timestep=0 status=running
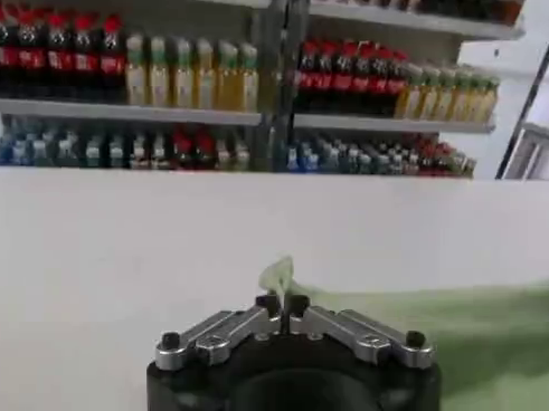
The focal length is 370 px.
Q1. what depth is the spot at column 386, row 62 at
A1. 133.8 cm

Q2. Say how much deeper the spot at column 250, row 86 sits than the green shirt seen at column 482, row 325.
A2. 90.4 cm

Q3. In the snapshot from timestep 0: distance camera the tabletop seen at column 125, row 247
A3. 36.5 cm

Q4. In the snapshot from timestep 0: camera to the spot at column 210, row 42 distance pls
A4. 124.7 cm

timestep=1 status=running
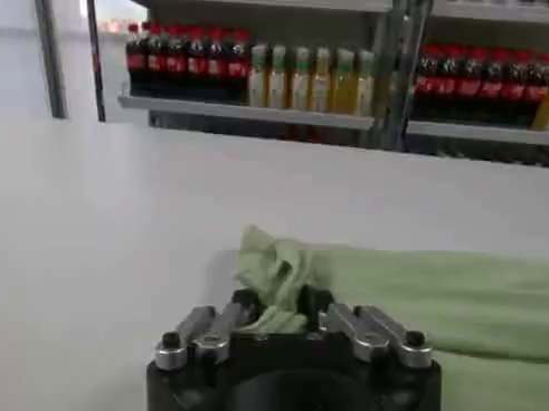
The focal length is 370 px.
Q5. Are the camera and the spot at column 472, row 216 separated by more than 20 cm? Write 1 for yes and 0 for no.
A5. 1

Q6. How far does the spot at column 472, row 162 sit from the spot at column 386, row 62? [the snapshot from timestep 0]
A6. 61.9 cm

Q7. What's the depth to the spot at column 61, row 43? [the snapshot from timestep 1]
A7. 184.9 cm

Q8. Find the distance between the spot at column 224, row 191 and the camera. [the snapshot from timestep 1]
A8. 39.5 cm

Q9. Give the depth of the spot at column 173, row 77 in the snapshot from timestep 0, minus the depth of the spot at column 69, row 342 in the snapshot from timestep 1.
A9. 97.1 cm

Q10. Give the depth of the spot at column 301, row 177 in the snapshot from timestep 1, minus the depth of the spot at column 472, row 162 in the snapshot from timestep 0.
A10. -115.9 cm

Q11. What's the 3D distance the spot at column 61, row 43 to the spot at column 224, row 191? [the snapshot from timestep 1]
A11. 196.7 cm

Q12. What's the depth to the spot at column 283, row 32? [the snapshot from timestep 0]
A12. 110.4 cm

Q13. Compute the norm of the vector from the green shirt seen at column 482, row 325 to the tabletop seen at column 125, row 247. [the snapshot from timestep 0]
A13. 33.9 cm

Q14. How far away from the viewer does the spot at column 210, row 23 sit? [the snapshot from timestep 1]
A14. 145.2 cm

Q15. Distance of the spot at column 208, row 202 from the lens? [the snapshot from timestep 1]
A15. 36.5 cm

